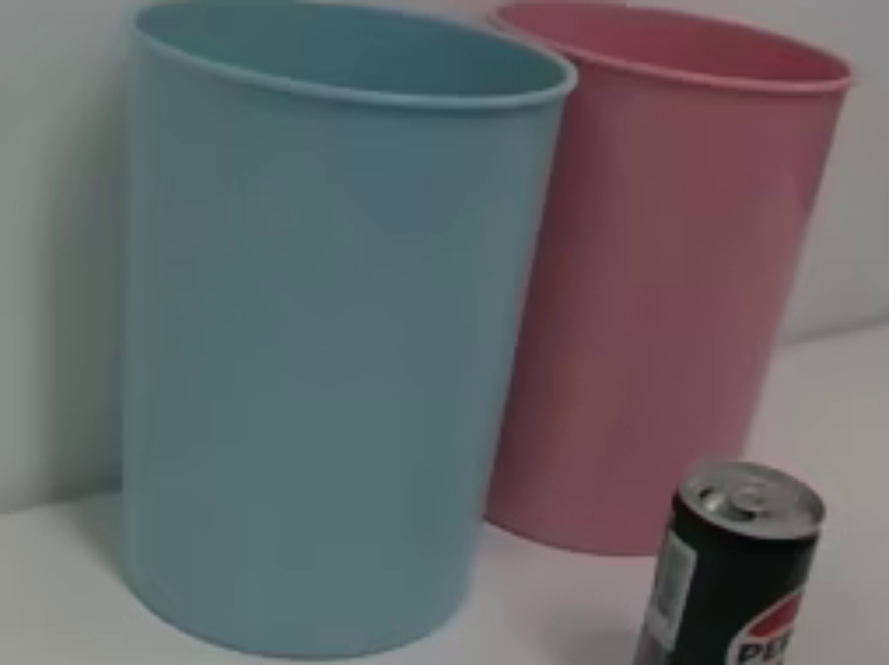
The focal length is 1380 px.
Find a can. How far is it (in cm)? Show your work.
Position in the image: (729, 582)
Edges: (652, 599), (787, 633)
Size in the image = sqrt((787 - 652)^2 + (633 - 599)^2) = 139 px
Real size: about 4.6 cm
Distance from the camera = focal length * real size / size in the image = 1380 * 4.6 / 139 = 45.7 cm
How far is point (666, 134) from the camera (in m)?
0.536
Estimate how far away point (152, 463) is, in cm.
50.9
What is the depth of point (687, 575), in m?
0.455
